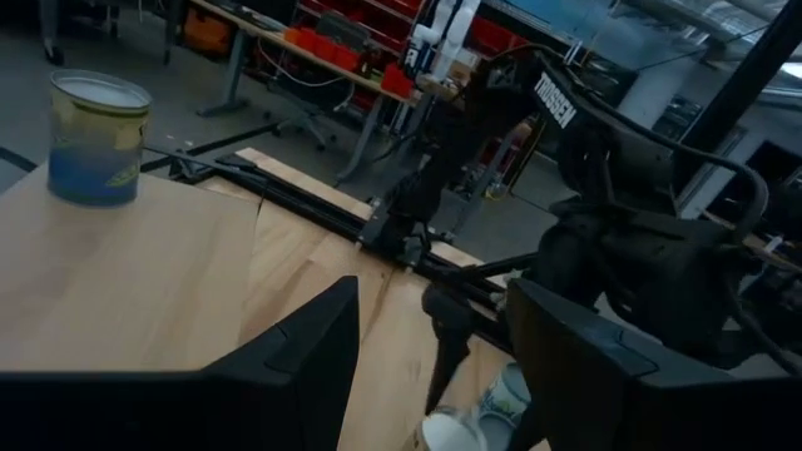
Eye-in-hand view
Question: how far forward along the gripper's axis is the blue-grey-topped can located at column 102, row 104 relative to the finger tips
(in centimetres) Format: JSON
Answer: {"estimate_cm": 23.0}

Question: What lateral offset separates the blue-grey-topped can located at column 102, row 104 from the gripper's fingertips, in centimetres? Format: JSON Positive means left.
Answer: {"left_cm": 24.6}

